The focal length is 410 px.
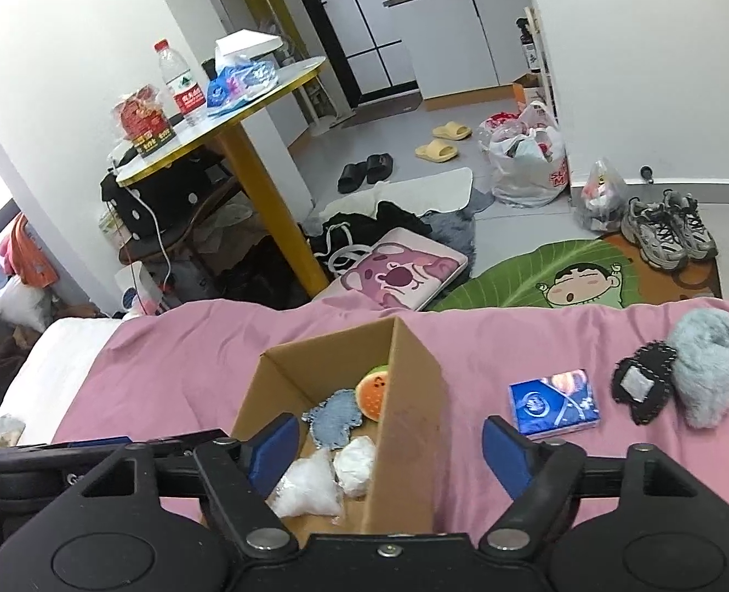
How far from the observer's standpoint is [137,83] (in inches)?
50.94

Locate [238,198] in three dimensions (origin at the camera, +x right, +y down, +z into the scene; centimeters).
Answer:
(-50.2, -39.0, 154.8)

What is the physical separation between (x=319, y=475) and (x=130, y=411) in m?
0.40

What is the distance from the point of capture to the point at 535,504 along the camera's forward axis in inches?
2.48

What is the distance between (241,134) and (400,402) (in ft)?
2.76

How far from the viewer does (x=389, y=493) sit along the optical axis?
0.22 m

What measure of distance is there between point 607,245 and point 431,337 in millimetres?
871

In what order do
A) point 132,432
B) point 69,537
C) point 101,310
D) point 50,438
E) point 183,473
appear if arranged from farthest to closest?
point 101,310, point 50,438, point 132,432, point 183,473, point 69,537

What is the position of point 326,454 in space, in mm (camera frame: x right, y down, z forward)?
(-36, 145, 354)

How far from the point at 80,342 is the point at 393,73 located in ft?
8.79

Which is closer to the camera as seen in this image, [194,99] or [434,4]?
[194,99]

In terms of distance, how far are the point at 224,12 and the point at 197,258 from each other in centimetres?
215.8

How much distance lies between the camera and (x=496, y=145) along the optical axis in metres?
1.21

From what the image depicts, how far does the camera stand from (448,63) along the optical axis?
2.06 meters

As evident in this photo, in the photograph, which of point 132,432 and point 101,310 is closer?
point 132,432

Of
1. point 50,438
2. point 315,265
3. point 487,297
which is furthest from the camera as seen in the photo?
point 315,265

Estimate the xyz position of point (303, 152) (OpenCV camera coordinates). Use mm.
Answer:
(-409, -960, 2596)

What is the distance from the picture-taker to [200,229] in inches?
58.54

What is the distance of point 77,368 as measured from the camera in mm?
743

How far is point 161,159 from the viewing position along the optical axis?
653 millimetres

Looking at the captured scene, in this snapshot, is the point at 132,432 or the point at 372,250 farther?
the point at 372,250

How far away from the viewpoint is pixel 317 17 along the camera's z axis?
2.45 m

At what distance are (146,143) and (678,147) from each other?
4.721ft
